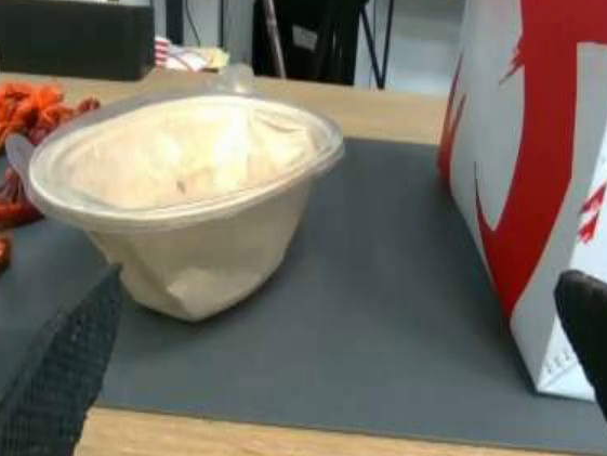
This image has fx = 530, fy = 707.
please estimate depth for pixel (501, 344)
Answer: 30.7 centimeters
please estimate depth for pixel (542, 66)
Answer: 28.4 centimeters
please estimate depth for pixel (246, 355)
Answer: 28.2 centimeters
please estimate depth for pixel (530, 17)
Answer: 29.9 centimeters
